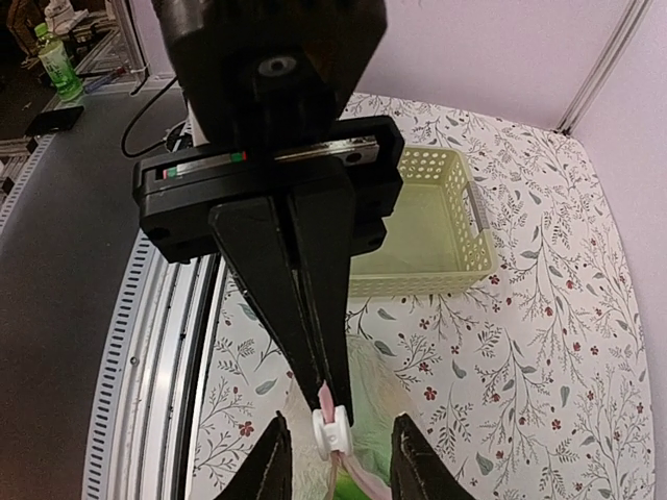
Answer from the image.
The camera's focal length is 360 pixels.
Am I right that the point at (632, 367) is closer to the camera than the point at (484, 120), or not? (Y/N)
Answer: Y.
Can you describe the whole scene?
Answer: A black gripper reaches down over a surface covered in a leaf and flower pattern, its tips at a small white slider on a pinkish strip. A clear bag with something green lies beneath it, and a pale yellow-green basket sits further back. On the left there is a dark surface with metal rails, and a bottle stands in the far corner.
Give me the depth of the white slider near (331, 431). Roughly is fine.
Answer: 95 mm.
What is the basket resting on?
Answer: The basket is on the surface with the leaf and flower pattern.
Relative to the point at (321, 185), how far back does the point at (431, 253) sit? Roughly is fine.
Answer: 391 mm.
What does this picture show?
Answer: A black gripper holds its tips at a small white slider on a clear bag, above a floral-patterned surface.
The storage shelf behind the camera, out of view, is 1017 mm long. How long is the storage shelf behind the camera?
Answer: 1017 mm
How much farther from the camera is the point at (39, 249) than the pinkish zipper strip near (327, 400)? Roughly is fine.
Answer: 358 mm.
